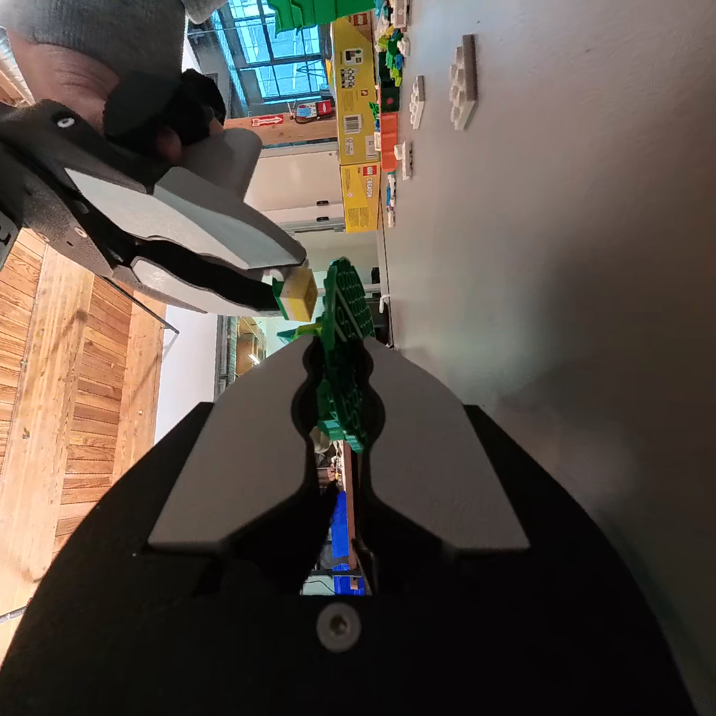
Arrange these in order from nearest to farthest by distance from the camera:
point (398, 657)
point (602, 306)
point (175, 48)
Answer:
point (398, 657) < point (602, 306) < point (175, 48)

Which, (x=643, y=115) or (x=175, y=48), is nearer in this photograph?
(x=643, y=115)

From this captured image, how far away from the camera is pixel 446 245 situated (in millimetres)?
193

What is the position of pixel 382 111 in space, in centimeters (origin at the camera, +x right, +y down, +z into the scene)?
(1.9, -21.8, 34.0)

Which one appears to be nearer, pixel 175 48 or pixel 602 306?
pixel 602 306

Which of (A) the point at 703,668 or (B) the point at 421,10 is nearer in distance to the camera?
(A) the point at 703,668

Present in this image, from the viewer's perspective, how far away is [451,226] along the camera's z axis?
18.2 centimetres

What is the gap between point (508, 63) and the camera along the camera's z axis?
4.35 inches

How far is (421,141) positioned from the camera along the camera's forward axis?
245 mm

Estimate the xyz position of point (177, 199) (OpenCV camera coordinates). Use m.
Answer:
(-0.065, -0.056, 0.129)

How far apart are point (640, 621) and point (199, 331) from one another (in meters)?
4.69

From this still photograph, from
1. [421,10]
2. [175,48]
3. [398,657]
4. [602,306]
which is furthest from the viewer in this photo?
[421,10]

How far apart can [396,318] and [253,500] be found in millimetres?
417

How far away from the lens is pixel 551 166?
0.295 feet

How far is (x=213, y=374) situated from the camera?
4.16 meters

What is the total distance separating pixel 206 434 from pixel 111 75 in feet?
0.62

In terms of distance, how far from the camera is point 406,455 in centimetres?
8.1

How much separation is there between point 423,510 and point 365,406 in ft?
0.12

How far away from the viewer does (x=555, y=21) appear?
8.6 cm

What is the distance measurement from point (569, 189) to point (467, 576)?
0.259 ft

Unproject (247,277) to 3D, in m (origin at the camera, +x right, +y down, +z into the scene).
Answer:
(-0.055, -0.038, 0.179)

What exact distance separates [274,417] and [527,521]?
5.7 centimetres

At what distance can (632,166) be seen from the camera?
0.214ft
